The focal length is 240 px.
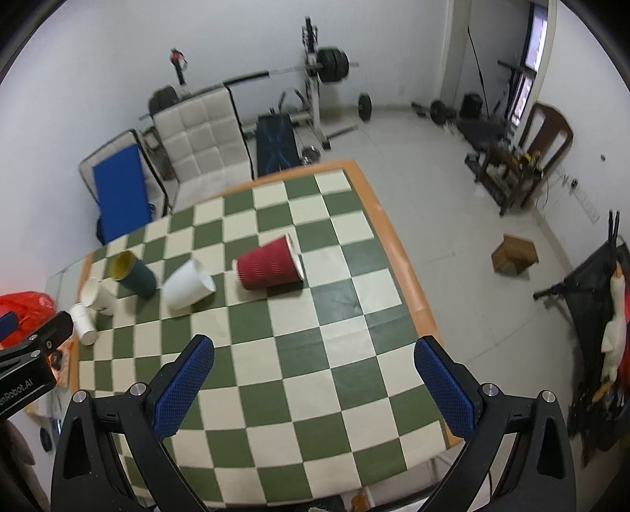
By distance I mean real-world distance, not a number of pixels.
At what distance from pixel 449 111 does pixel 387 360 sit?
9.848 feet

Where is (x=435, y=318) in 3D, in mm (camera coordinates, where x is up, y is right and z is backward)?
(-266, 645, -1137)

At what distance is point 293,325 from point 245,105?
2.108 metres

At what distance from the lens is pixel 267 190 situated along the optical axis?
57.9 centimetres

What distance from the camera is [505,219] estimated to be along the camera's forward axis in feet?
4.712

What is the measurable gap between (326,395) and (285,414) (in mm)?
75

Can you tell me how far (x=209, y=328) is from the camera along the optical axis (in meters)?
0.418

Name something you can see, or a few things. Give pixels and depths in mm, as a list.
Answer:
- checkered table [299,394]: 357 mm

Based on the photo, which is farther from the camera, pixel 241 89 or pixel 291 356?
pixel 241 89

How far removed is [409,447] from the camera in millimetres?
295

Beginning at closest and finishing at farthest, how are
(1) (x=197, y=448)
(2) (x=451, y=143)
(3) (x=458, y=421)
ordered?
(3) (x=458, y=421) < (1) (x=197, y=448) < (2) (x=451, y=143)

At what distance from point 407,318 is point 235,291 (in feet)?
1.074

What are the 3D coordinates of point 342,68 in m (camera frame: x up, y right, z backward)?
(1.450, 0.215, -1.315)

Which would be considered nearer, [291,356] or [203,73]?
[291,356]

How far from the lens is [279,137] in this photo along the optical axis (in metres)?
1.624

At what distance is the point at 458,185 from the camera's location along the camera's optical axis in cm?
161.3

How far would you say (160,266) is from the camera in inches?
19.32

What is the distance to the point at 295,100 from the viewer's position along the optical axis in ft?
5.996
